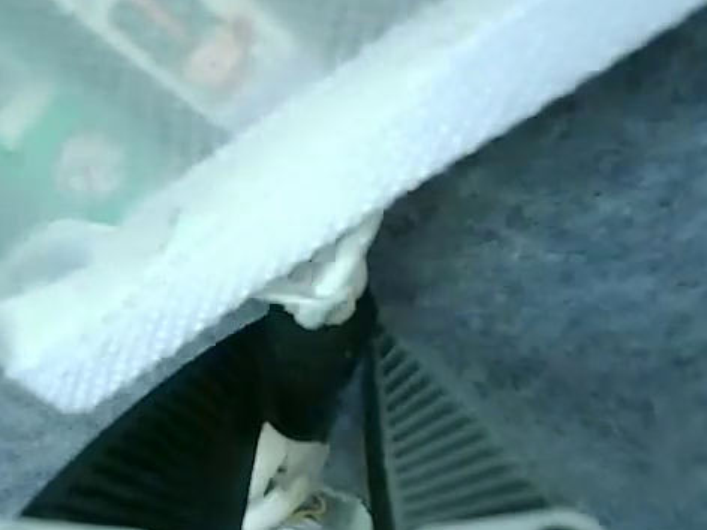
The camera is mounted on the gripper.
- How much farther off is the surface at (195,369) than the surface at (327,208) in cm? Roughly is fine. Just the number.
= 3
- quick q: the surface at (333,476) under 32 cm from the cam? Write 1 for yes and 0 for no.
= 1
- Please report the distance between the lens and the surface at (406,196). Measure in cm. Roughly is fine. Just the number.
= 12
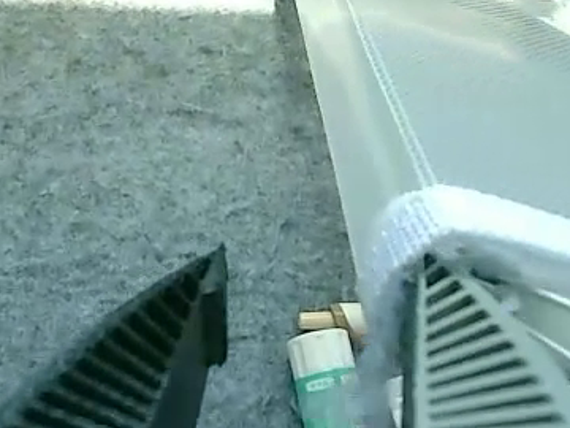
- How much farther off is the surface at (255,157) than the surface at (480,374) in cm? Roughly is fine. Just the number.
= 16
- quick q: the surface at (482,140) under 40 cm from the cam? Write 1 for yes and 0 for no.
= 1
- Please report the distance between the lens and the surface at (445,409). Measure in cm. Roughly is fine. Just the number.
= 9
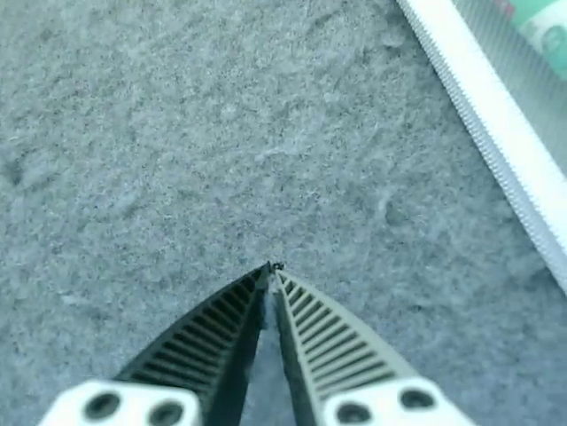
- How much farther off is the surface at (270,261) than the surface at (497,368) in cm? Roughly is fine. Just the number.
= 2
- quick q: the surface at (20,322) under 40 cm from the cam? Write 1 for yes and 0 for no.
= 1
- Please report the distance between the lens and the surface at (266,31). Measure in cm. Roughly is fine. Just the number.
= 16
